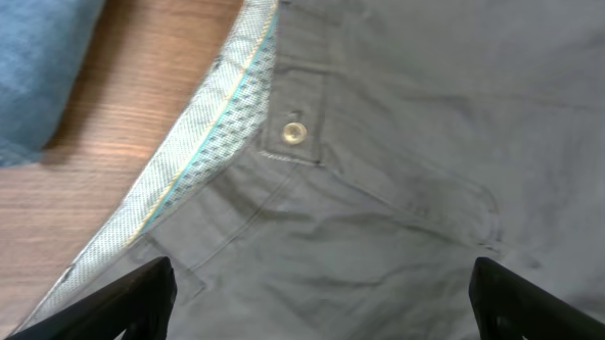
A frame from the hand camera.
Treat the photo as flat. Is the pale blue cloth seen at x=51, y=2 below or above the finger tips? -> Above.
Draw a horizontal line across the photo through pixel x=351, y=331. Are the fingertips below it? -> No.
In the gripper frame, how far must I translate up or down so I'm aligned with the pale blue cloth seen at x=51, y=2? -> Up 2.7 in.
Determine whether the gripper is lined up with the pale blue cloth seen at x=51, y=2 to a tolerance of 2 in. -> No.
